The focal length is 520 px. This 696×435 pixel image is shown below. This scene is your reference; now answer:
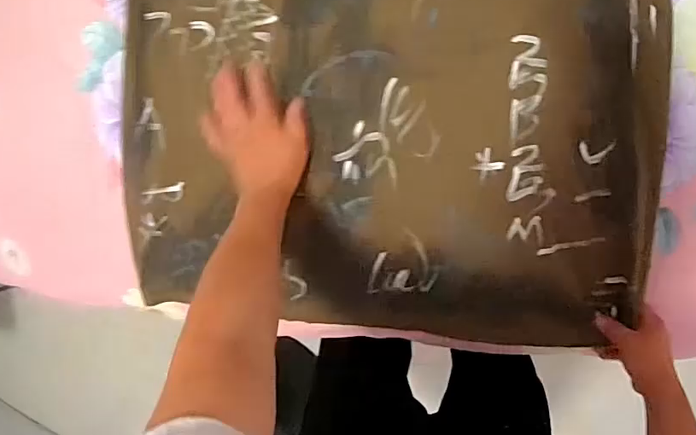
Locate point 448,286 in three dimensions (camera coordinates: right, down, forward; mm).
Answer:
(113, 79, 586)

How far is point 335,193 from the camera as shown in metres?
0.58

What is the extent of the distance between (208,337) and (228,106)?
280mm

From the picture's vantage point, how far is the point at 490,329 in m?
0.60

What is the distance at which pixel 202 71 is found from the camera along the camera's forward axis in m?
0.55

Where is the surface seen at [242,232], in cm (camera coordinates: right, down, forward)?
(-9.3, 1.4, 45.7)

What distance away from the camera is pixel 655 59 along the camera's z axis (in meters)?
0.44

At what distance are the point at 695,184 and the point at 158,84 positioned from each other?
62.4 centimetres

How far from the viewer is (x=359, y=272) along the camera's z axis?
610 millimetres

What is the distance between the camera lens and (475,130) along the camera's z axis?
51.3 centimetres

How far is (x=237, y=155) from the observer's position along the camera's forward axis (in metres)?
0.56

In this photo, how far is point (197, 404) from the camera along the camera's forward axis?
327mm

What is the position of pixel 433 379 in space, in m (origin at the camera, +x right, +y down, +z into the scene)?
(0.130, 0.254, 0.780)

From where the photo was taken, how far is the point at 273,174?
21.49 inches
